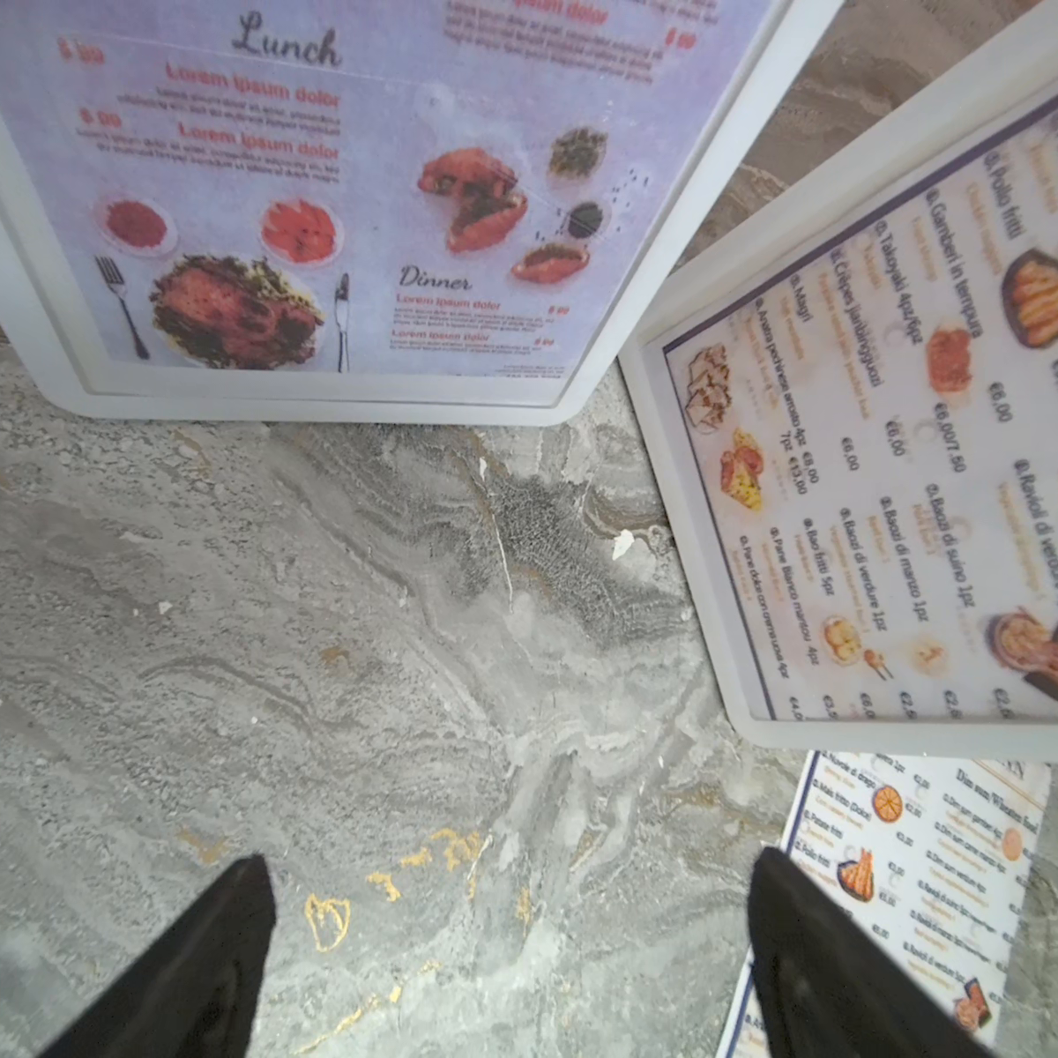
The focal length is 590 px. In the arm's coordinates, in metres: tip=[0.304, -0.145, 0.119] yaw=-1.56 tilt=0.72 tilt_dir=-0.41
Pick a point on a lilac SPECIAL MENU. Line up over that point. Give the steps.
Lilac SPECIAL MENU: at (316, 184)
Spot straight below the gripper: (399, 764)
Offset right in the picture ~ -0.035 m
Offset up in the picture ~ 0.124 m
Picture right, in the arm's axes = (cos(yaw), sin(yaw)) = (cos(-1.56), sin(-1.56)) = (0.011, -1.000)
Picture up, in the arm's axes = (-sin(yaw), cos(yaw)) = (1.000, 0.011)
Move = offset right * picture right + offset up * picture up = -0.035 * (0.011, -1.000) + 0.124 * (1.000, 0.011) = (0.124, 0.036) m
Goal = tip + move = (0.304, -0.145) + (0.124, 0.036) = (0.428, -0.109) m
Length of the move = sqrt(0.124**2 + 0.036**2) = 0.129 m
Already lined up (within 0.02 m)? 0.129 >= 0.02, so no
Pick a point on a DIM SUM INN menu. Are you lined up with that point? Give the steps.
DIM SUM INN menu: at (1006, 413)
Spot straight below the gripper: (399, 764)
Offset right in the picture ~ 0.134 m
Offset up in the picture ~ 0.089 m
Picture right, in the arm's axes = (cos(yaw), sin(yaw)) = (cos(-1.56), sin(-1.56)) = (0.011, -1.000)
Picture up, in the arm's axes = (-sin(yaw), cos(yaw)) = (1.000, 0.011)
Move = offset right * picture right + offset up * picture up = 0.134 * (0.011, -1.000) + 0.089 * (1.000, 0.011) = (0.090, -0.133) m
Goal = tip + move = (0.304, -0.145) + (0.090, -0.133) = (0.394, -0.278) m
Length of the move = sqrt(0.090**2 + (-0.133)**2) = 0.161 m
Lined up (within 0.02 m)? 0.161 >= 0.02, so no
